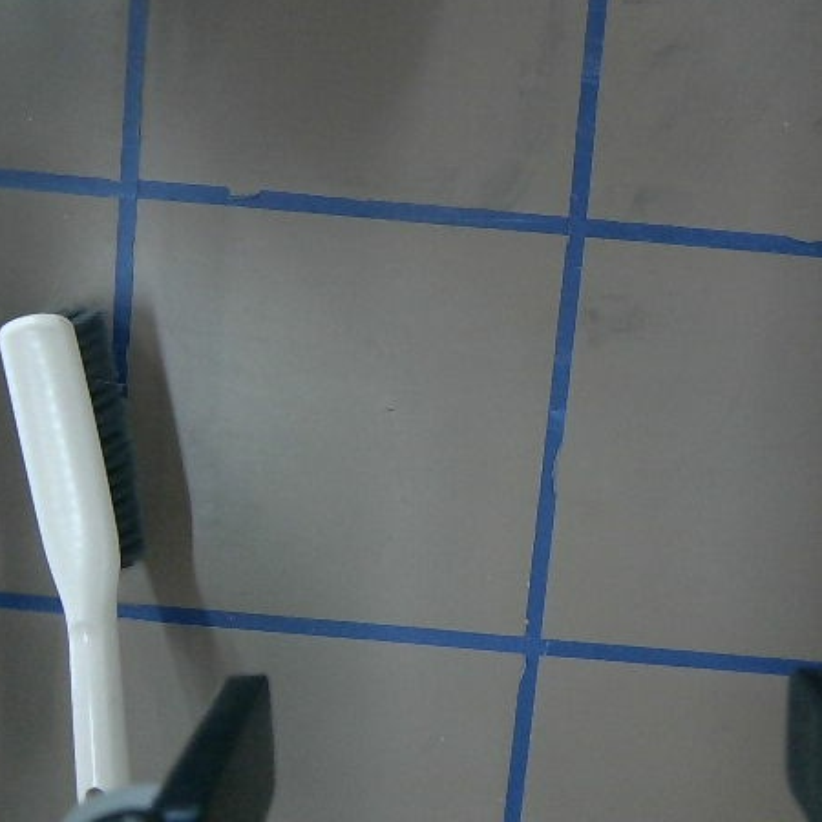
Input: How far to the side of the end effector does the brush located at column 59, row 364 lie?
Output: About 21.1 cm left.
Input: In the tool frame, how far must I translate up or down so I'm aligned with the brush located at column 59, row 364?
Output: You'd move 4.2 cm up.
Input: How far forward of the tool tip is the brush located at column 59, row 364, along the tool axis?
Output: Close to 25.8 cm.
